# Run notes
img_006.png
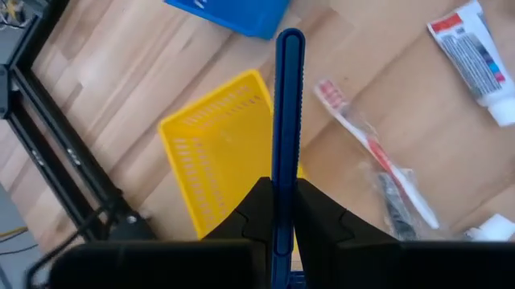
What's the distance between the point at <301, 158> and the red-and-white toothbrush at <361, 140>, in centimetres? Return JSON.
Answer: {"value_cm": 5.9}
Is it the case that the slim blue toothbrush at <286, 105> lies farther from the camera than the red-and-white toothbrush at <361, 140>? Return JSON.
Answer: {"value": false}
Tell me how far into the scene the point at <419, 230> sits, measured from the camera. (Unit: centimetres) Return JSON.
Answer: {"value_cm": 23.2}
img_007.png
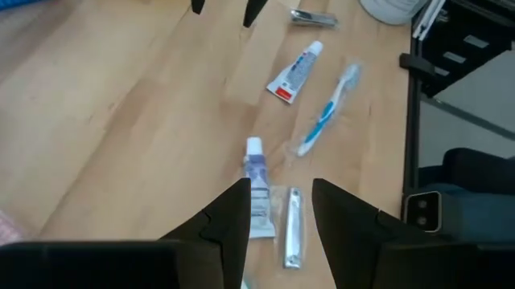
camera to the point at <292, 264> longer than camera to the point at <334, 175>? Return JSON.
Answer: {"value": false}
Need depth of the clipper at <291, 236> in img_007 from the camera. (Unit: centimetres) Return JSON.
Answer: {"value_cm": 25.0}
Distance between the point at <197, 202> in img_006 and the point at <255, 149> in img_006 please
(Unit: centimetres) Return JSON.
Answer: {"value_cm": 8.1}
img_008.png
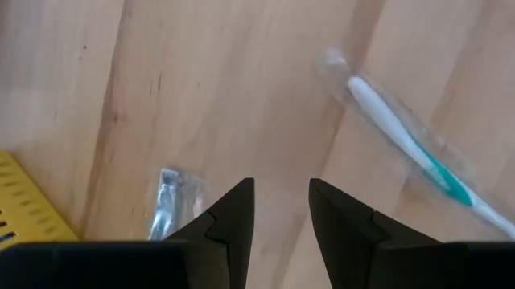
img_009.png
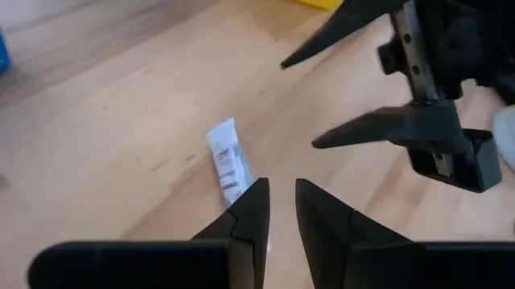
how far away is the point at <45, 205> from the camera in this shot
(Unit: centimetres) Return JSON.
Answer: {"value_cm": 16.2}
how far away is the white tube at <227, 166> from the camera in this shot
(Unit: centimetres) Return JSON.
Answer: {"value_cm": 20.7}
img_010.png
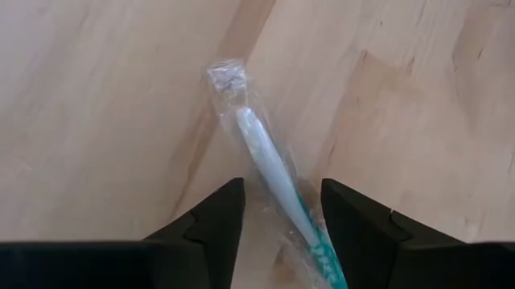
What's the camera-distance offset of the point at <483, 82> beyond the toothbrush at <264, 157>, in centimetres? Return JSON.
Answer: {"value_cm": 2.2}
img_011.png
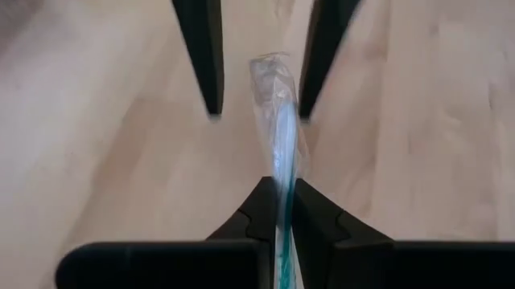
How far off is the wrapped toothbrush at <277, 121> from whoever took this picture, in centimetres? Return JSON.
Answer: {"value_cm": 11.0}
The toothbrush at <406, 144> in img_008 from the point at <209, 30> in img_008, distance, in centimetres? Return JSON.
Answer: {"value_cm": 12.5}
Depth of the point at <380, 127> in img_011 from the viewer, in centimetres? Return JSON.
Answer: {"value_cm": 20.3}
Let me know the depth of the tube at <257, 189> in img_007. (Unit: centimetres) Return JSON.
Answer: {"value_cm": 25.6}
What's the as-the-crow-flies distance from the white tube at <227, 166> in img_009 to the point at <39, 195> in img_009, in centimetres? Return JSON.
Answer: {"value_cm": 12.2}
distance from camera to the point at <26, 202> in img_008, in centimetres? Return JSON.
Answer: {"value_cm": 15.5}
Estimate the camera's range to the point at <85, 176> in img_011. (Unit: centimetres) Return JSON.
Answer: {"value_cm": 17.2}
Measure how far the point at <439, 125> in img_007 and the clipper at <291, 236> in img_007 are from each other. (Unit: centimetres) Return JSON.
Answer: {"value_cm": 167.6}
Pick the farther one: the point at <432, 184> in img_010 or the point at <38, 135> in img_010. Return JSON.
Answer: {"value": "point at <432, 184> in img_010"}
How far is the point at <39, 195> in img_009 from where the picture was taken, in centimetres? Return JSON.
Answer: {"value_cm": 16.2}
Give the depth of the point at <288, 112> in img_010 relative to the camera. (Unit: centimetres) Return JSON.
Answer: {"value_cm": 10.4}
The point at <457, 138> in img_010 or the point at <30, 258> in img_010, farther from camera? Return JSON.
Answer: {"value": "point at <457, 138> in img_010"}
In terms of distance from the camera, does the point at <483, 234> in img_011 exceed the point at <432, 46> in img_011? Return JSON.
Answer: {"value": false}
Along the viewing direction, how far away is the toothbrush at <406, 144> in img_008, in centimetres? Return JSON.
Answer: {"value_cm": 14.0}
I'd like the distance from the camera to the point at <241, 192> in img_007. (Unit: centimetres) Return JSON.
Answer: {"value_cm": 9.1}
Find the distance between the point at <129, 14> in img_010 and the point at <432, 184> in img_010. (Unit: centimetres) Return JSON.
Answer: {"value_cm": 14.2}
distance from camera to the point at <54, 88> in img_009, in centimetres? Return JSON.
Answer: {"value_cm": 18.3}
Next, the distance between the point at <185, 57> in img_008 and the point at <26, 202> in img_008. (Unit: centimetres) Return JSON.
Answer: {"value_cm": 13.0}
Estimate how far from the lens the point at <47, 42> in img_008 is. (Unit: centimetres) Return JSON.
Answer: {"value_cm": 15.4}
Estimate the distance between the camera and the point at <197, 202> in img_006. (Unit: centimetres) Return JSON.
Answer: {"value_cm": 25.2}
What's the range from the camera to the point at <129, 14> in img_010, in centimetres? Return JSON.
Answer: {"value_cm": 9.6}
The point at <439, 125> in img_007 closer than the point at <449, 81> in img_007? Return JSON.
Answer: {"value": false}
